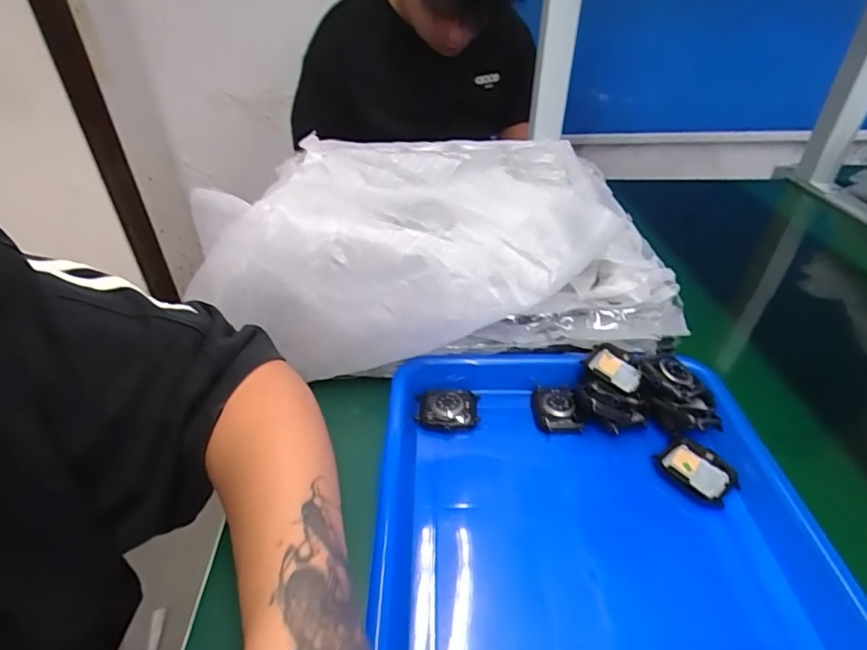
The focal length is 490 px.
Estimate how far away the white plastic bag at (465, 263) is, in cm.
38.7
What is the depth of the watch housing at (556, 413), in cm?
37.5
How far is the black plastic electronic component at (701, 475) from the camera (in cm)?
33.2
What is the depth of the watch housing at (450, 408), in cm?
37.7
